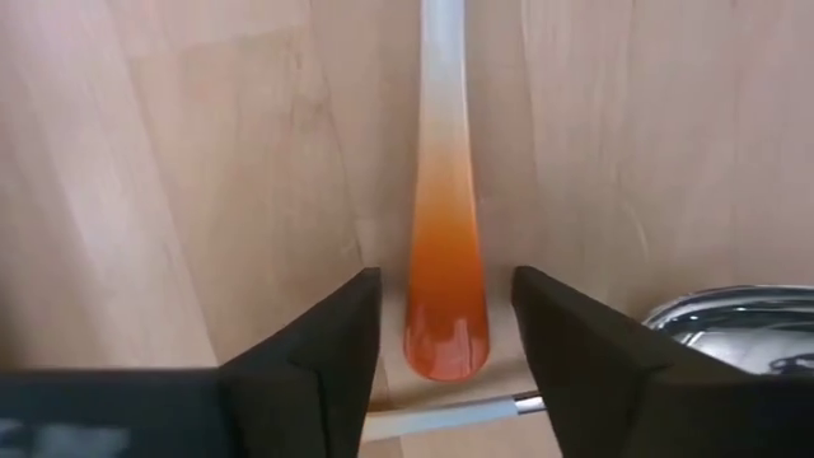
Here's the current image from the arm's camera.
Operator: Robot, how far up or down in your own frame do you need to shift to line up with the thin white rod near (445, 414)?
a) up: 2.5 centimetres
b) down: 2.5 centimetres
Robot: b)
Operator: Is the shiny metal utensil bowl near (738, 323) leftward or rightward of the gripper?
a) right
b) left
Robot: a)
Operator: How far from the tips of my gripper is the orange utensil handle near (445, 293)?
a) 1.8 centimetres
b) 3.0 centimetres
Robot: a)
Operator: Compute the depth of the thin white rod near (445, 414) in camera coordinates.
a) 7.2 centimetres
b) 10.4 centimetres
c) 5.0 centimetres
d) 3.4 centimetres
Robot: b)
